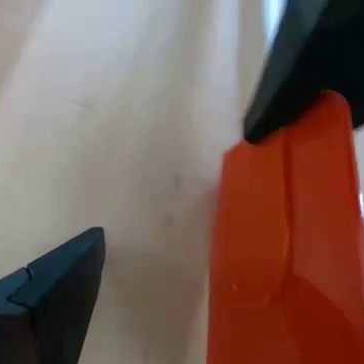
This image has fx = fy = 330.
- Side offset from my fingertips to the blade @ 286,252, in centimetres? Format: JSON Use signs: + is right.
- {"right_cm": 2.0}
